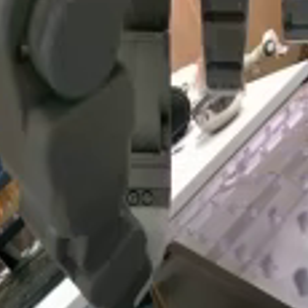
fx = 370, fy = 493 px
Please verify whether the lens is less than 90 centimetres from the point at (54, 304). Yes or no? Yes.
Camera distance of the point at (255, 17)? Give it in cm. 289.4 centimetres.
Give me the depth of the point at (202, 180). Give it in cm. 60.1 centimetres.
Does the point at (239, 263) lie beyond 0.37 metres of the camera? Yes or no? No.
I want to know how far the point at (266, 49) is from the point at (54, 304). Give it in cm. 234.3 centimetres.
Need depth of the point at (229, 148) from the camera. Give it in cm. 61.5 centimetres.
